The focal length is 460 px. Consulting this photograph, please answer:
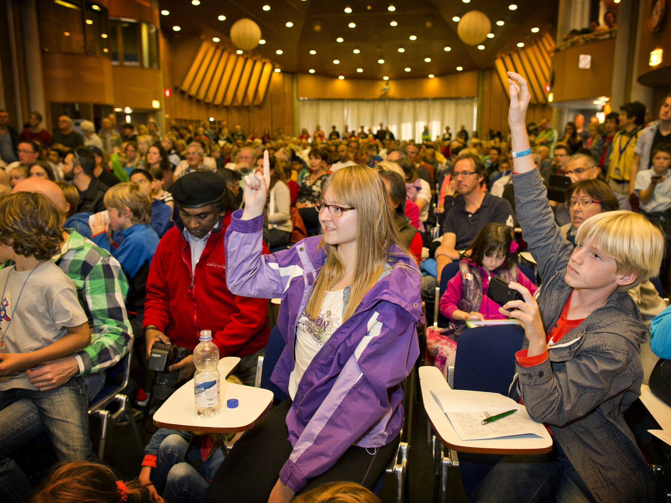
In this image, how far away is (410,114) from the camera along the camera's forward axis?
93.3 feet

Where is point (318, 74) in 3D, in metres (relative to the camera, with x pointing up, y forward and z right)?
(10.21, 26.69, -0.94)

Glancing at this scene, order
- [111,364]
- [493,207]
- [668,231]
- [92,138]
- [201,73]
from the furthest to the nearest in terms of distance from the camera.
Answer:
[201,73]
[92,138]
[668,231]
[493,207]
[111,364]

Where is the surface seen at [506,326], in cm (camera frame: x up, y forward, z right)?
(-32, 193, 72)

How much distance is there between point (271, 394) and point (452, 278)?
1.56m

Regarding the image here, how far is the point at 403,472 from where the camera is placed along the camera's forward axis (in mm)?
1641

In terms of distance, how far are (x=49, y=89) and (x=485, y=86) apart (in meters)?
19.8

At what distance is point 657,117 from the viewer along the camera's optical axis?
9.22 m

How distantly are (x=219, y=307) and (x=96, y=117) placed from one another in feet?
42.7

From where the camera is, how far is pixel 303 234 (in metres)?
4.88

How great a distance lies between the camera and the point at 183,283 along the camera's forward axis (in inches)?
97.9

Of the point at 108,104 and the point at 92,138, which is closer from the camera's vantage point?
the point at 92,138

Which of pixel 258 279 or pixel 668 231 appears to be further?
pixel 668 231

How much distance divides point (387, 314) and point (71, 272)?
154cm

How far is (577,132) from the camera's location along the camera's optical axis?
9161 mm

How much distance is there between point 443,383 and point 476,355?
9.1 inches

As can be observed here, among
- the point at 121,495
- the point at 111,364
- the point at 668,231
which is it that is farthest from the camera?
the point at 668,231

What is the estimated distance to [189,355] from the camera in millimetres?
2269

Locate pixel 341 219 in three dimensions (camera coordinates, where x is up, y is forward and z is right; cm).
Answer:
(12, 165, 2)

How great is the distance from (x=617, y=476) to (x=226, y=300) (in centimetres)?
182

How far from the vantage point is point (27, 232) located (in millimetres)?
1938

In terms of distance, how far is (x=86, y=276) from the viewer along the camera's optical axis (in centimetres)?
221
